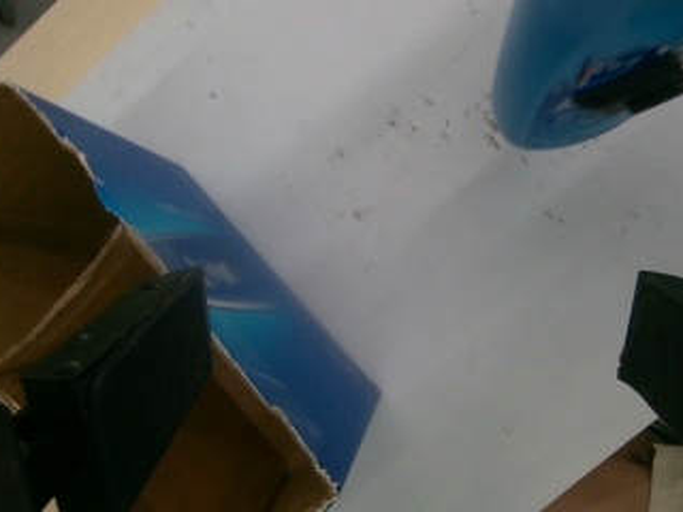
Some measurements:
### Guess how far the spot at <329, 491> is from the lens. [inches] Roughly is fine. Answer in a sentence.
The spot at <329, 491> appears at a camera distance of 8 inches.

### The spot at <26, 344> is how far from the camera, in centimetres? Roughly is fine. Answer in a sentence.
From the viewpoint of this photo, the spot at <26, 344> is 24 centimetres away.

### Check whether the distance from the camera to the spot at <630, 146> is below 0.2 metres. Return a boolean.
False

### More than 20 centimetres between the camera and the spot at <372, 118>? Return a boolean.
True

